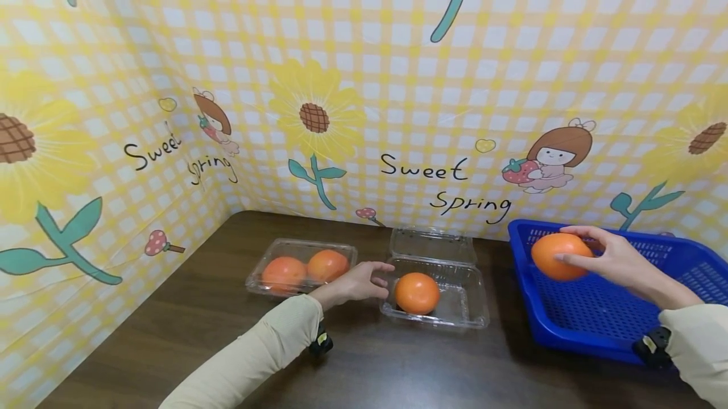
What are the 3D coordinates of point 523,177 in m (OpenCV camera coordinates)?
(0.266, -0.055, 0.501)

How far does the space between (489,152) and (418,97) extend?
158 mm

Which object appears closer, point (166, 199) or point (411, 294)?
point (411, 294)

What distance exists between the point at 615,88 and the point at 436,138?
9.71 inches

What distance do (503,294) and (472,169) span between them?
0.907 feet

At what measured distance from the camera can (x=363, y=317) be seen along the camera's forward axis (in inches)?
19.17

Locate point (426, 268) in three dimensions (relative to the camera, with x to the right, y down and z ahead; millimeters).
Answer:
(98, 138, 538)

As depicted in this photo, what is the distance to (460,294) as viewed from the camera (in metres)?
0.53

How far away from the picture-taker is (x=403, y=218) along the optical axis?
64.2 cm

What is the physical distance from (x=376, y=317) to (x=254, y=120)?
458 mm

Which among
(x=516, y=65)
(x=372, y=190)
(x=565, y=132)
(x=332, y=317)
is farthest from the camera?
(x=372, y=190)

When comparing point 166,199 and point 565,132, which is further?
point 166,199

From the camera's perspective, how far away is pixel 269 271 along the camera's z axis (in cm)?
48.2

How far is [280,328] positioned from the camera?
0.33 m

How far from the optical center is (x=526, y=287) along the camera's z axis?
42.0 centimetres

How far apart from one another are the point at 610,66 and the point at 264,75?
1.650ft

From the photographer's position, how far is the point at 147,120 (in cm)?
48.0

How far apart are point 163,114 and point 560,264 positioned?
736 millimetres

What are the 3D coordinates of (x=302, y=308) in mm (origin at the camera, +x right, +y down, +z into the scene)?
(-91, 144, 345)

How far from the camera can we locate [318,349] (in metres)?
0.38

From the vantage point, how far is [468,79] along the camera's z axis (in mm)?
388

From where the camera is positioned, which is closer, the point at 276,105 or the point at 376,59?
the point at 376,59

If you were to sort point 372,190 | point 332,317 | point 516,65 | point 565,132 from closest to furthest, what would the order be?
point 516,65 < point 565,132 < point 332,317 < point 372,190
